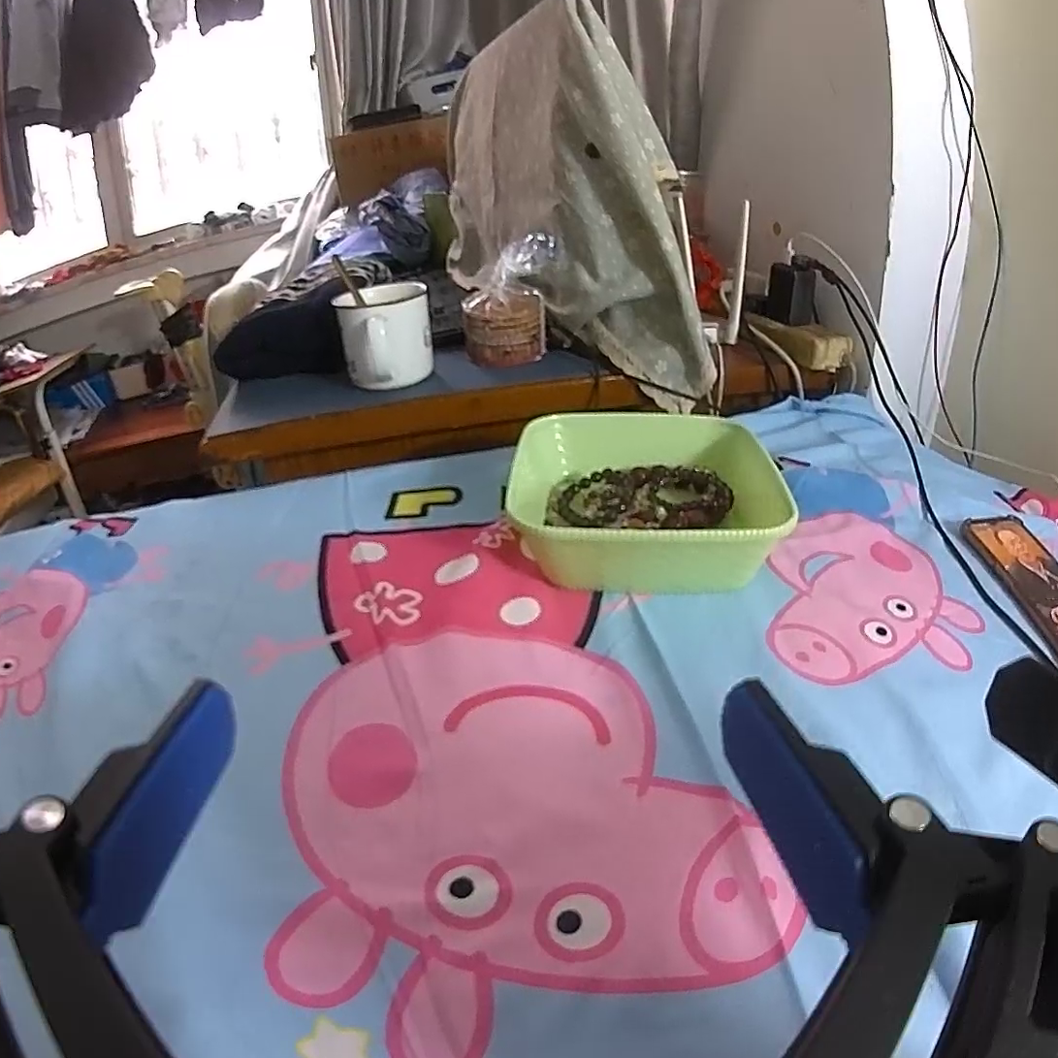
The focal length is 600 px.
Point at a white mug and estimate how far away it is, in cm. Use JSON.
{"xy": [388, 337], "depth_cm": 51.7}
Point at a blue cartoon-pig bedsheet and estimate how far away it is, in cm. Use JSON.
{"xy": [479, 881], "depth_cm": 20.9}
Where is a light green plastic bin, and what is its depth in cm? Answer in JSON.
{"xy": [636, 561], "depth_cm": 32.7}
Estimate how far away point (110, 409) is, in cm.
170.2
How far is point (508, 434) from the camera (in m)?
0.558
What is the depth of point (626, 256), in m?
0.500
